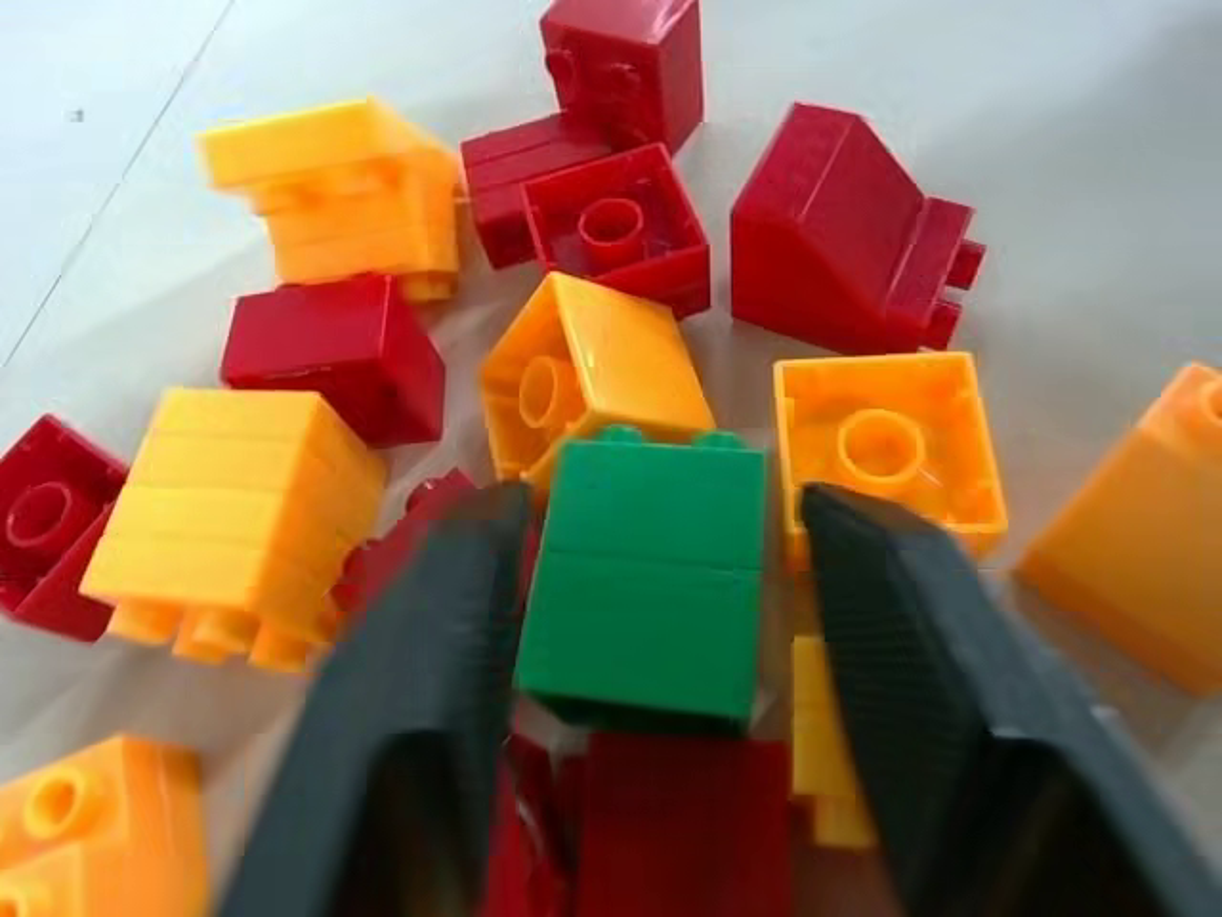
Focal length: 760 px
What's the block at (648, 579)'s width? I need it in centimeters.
2.9 centimeters
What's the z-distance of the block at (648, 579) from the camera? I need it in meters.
0.097 meters
